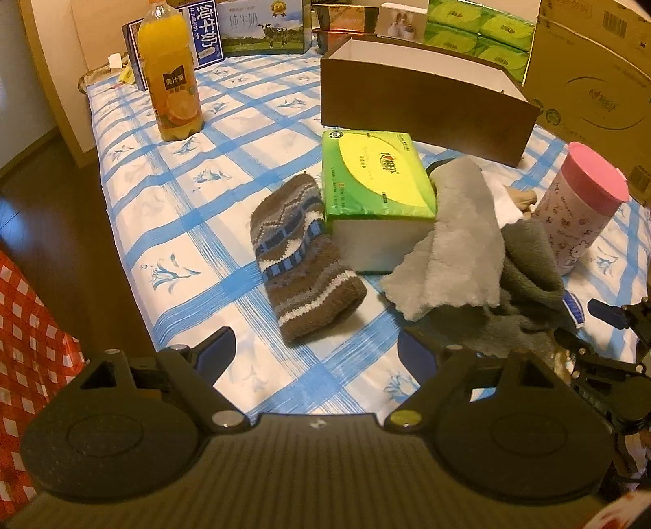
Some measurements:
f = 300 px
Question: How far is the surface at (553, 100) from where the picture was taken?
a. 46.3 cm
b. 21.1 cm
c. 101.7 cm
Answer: a

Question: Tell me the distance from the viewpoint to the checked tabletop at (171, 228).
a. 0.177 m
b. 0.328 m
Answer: b

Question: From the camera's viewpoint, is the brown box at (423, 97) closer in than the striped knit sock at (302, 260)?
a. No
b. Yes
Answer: a

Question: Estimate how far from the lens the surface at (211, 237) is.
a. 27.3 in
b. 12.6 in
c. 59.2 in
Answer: b

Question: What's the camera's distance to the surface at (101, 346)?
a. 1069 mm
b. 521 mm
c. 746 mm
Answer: c

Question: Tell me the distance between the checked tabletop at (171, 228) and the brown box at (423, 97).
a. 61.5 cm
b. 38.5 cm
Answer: b

